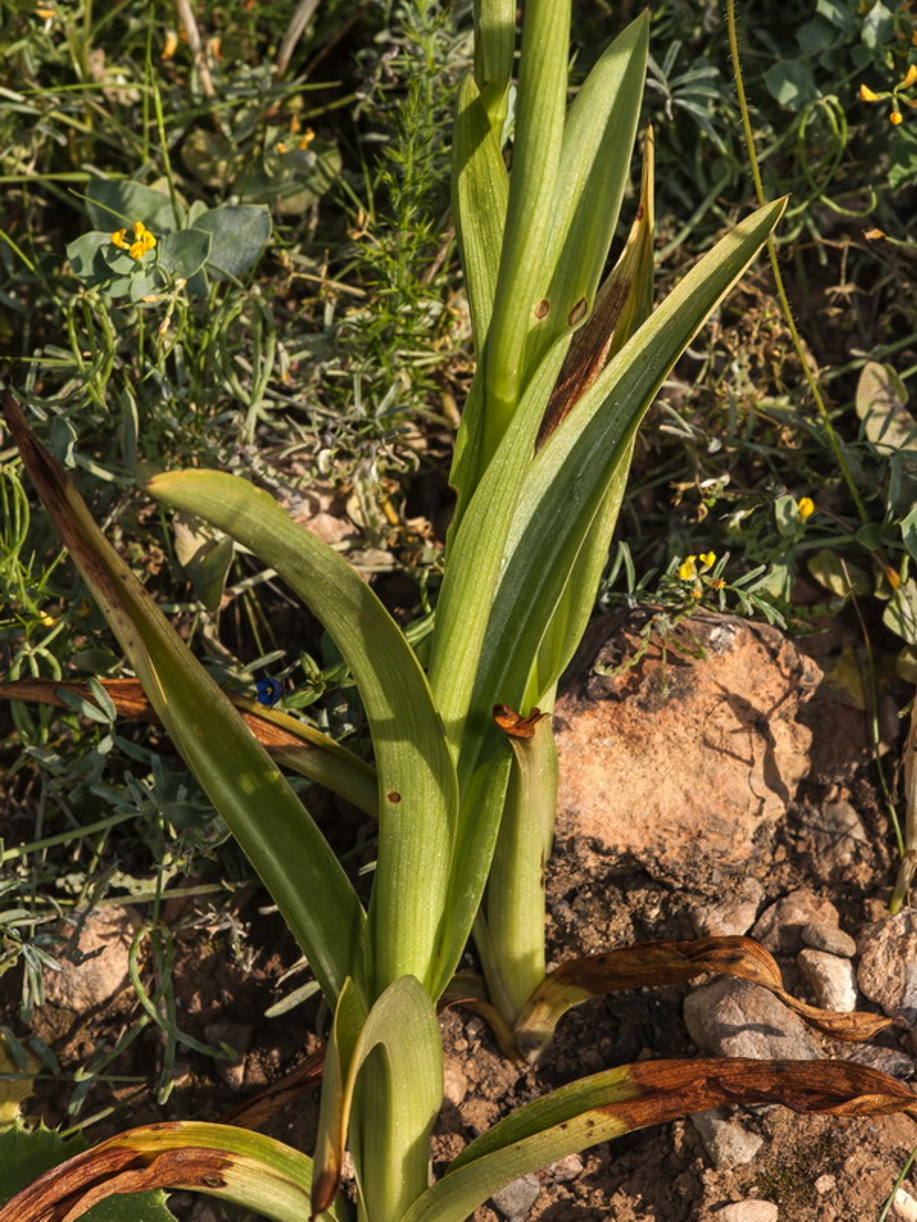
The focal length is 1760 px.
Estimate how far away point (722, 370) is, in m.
0.61
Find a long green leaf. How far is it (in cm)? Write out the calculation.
Position in the image: (547, 536)
Edge pixels: (443, 964), (767, 206)
Size in the image = sqrt((767 - 443)**2 + (964 - 206)**2) = 824 px
True size ~ 21.4 cm
Depth = focal length * true size / size in the image = 1760 * 21.4 / 824 = 45.7 cm
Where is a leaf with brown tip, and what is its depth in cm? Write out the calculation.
Position in the image: (664, 973)
Edge pixels: (532, 995), (890, 1019)
Size in the image = sqrt((890 - 532)**2 + (1019 - 995)**2) = 359 px
True size ~ 9.9 cm
Depth = focal length * true size / size in the image = 1760 * 9.9 / 359 = 48.5 cm
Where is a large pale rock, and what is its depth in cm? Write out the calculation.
Position in the image: (683, 747)
Edge pixels: (580, 845), (793, 646)
Size in the image = sqrt((793 - 580)**2 + (845 - 646)**2) = 291 px
True size ~ 8.9 cm
Depth = focal length * true size / size in the image = 1760 * 8.9 / 291 = 53.8 cm
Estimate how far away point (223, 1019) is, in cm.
53.0
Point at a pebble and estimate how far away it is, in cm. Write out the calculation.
Position in the image: (746, 1024)
Edge pixels: (685, 1002), (818, 1047)
Size in the image = sqrt((818 - 685)**2 + (1047 - 1002)**2) = 140 px
True size ~ 3.9 cm
Depth = focal length * true size / size in the image = 1760 * 3.9 / 140 = 49.0 cm
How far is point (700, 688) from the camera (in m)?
0.54
